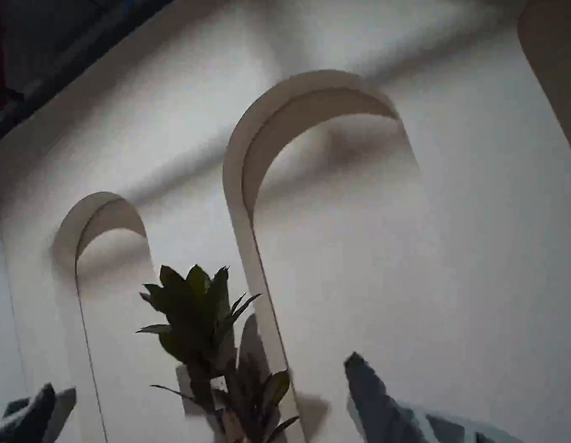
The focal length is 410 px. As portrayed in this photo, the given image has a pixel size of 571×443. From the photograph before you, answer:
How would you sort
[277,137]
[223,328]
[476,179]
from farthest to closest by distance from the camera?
[277,137] → [223,328] → [476,179]

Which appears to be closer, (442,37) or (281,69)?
(442,37)

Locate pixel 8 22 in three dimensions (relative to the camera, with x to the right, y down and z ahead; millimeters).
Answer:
(-2542, -1964, 3446)

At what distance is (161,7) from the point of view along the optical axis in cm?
225.4

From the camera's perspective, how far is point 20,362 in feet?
7.372

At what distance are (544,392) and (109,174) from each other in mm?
2202

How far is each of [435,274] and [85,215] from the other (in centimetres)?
196.7

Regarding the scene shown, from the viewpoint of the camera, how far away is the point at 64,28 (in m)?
3.846

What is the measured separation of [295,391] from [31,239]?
6.188ft

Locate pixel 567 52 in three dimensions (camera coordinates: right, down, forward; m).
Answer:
(1.133, -0.686, 1.621)

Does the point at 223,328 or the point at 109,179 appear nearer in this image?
the point at 223,328

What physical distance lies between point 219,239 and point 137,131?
0.811m

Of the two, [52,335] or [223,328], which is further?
[52,335]

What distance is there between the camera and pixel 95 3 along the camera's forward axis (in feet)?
11.759

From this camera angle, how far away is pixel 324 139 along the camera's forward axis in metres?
1.956

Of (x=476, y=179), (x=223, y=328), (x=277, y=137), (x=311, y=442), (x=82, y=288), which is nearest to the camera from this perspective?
(x=476, y=179)

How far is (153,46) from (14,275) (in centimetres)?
169.1

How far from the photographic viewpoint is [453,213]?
152.0 cm

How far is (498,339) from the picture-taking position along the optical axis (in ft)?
4.571

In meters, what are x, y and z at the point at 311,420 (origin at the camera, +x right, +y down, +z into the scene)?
(0.140, 0.885, 1.764)

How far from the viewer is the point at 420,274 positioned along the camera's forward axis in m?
1.699

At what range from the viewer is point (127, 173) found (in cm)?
214.3

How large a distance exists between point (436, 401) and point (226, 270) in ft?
3.212
